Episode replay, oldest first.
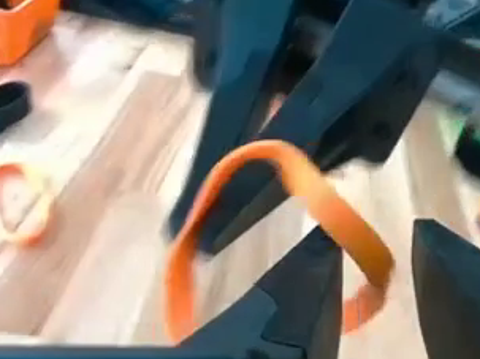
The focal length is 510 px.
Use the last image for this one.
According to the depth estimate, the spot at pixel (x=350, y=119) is six inches from the camera.
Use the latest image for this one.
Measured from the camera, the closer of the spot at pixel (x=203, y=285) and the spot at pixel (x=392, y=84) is the spot at pixel (x=392, y=84).
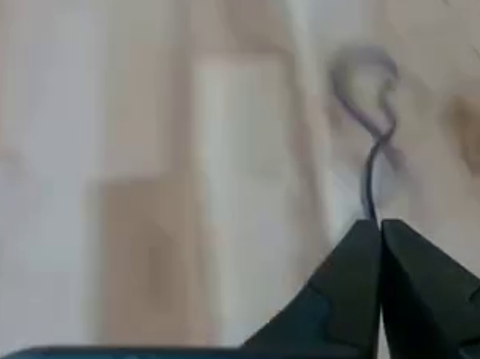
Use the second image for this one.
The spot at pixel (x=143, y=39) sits nine inches from the camera.
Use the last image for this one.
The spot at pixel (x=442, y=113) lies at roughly eight inches from the camera.
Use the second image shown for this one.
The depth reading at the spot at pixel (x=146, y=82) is nine inches.
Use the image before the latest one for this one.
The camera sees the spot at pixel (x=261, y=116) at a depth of six inches.
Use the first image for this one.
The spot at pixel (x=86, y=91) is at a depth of nineteen inches.
